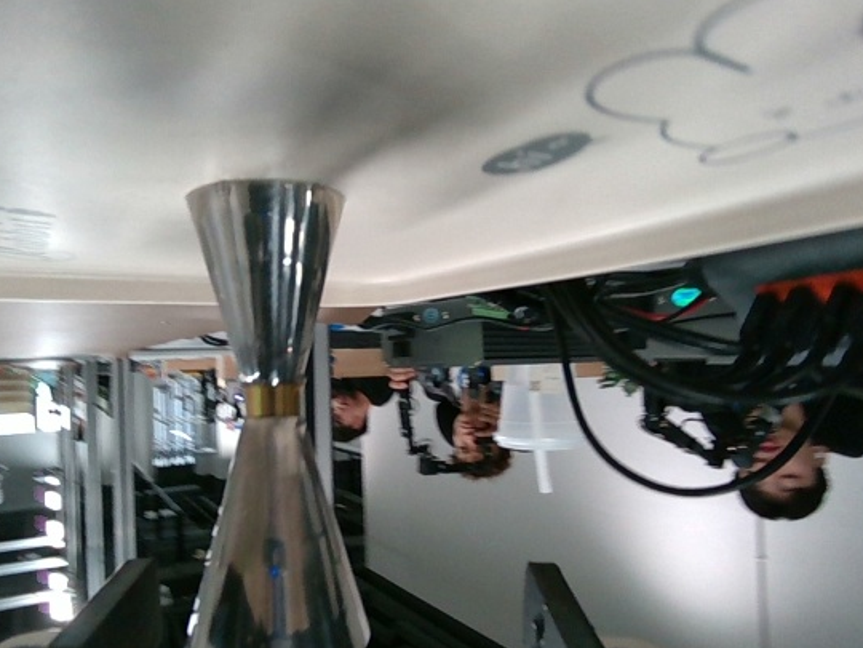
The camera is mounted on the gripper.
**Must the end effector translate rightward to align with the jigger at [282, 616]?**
no

